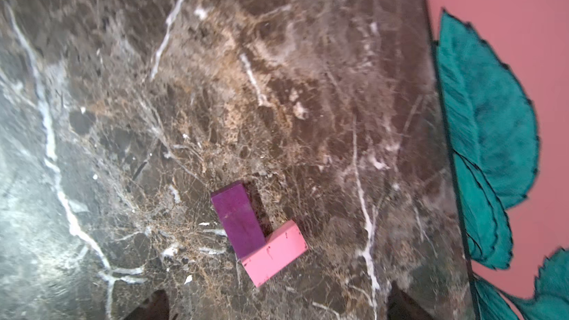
The distance from the fingertips to the pink block at (276, 253) is 0.125 metres.
The lateral move that lines the hand up with the dark purple block at (236, 221) is 0.036 metres left.
Along where the gripper points, the separation between its tips and the dark purple block at (236, 221) is 0.099 metres.
